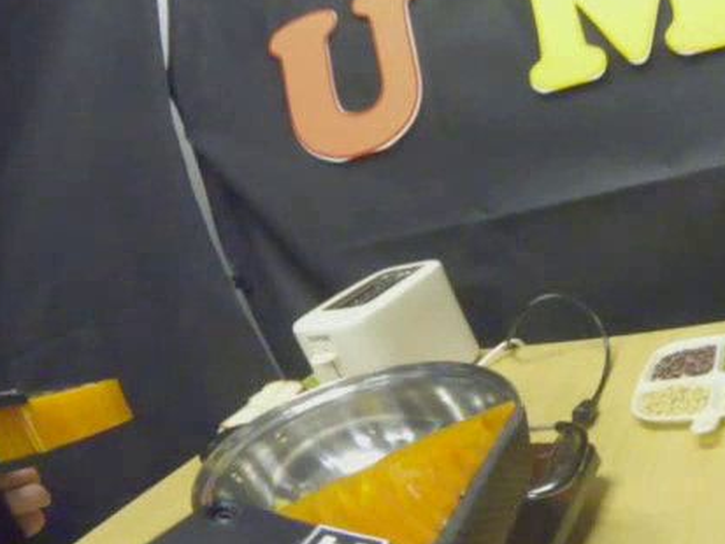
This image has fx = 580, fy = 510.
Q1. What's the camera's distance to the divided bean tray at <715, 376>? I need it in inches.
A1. ~17.7 inches

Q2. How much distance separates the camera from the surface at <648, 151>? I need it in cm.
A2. ~67.8 centimetres

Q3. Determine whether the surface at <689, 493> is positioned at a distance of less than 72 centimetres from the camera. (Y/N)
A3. Y

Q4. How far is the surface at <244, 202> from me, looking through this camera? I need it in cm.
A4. ~105.4 centimetres

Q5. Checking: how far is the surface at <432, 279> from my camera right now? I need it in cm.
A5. ~73.0 centimetres

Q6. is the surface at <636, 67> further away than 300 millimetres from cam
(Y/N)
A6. Y

